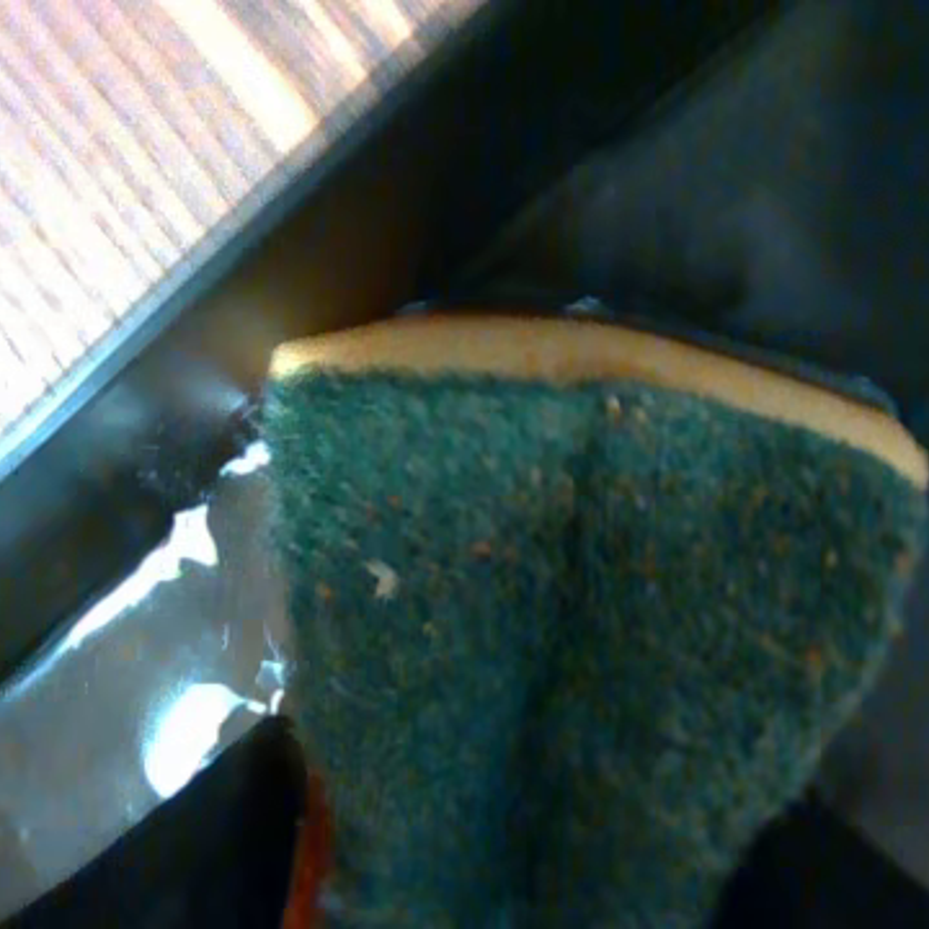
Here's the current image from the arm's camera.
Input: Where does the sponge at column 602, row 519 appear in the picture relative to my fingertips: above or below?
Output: above
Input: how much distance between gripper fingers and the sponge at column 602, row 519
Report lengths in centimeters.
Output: 4.6
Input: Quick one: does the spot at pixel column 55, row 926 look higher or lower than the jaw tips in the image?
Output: lower
